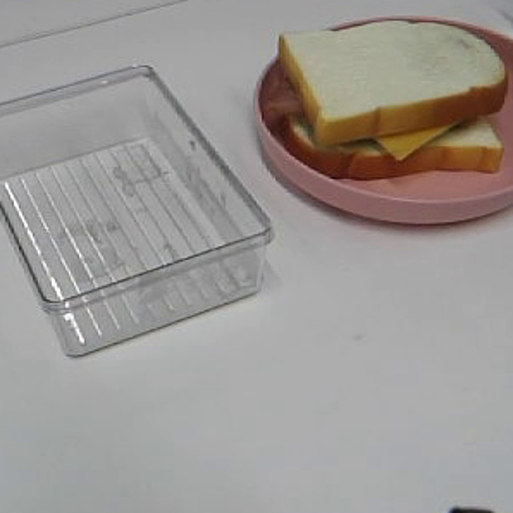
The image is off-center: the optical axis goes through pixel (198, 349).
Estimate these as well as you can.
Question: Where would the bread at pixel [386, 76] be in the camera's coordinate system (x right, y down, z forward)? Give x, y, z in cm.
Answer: (12.0, -17.4, 54.4)

